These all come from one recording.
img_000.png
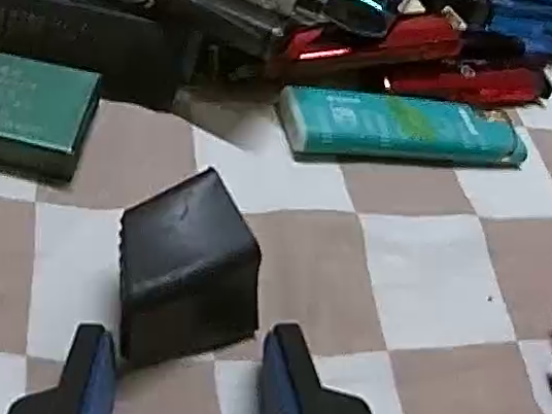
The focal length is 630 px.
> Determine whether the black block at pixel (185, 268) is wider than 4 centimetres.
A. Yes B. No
B. No
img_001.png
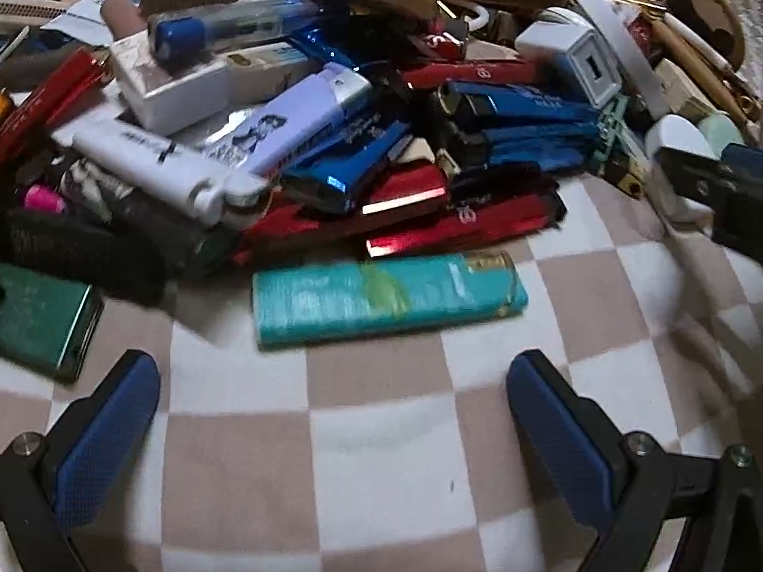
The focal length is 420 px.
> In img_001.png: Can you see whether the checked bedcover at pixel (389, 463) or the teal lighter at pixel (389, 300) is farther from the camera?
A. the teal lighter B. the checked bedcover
A. the teal lighter
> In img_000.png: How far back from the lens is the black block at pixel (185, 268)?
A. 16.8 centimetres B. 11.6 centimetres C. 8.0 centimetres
B. 11.6 centimetres
